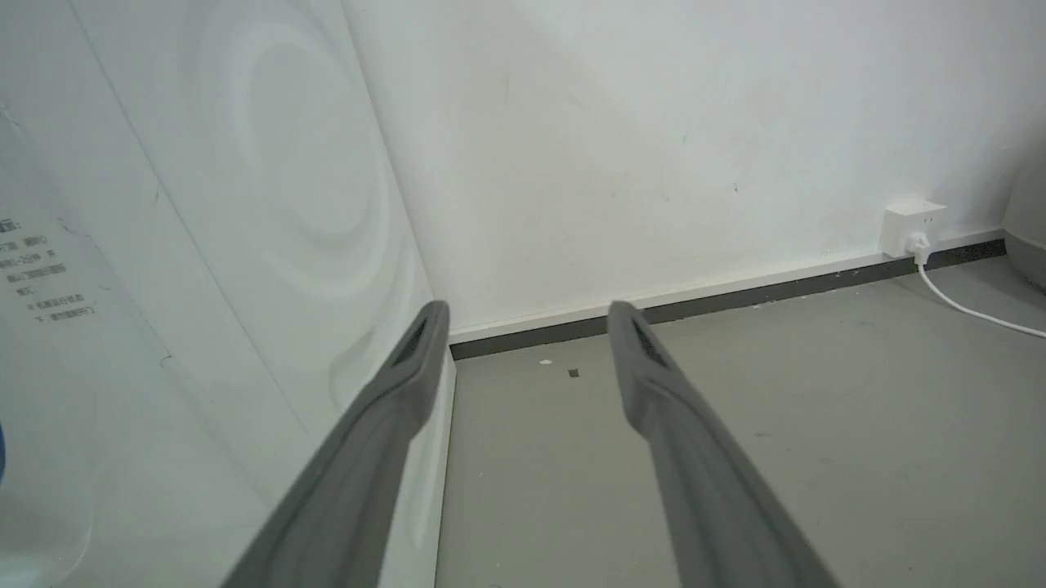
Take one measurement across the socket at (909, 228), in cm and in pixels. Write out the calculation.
Actual size ≈ 9.6 cm
Edges: (884, 223), (937, 234)
Apparent size = √((937 - 884)² + (234 - 223)²) = 54 px
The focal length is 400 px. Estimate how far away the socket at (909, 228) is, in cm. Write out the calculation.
Depth = focal length · actual size / apparent size = 400 · 9.6 / 54 = 71.1 cm
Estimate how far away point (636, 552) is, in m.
0.461
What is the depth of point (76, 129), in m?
0.155
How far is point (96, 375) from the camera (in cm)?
18.2
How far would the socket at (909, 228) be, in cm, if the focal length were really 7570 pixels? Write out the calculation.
Depth = focal length · actual size / apparent size = 7570 · 9.6 / 54 = 1345.8 cm
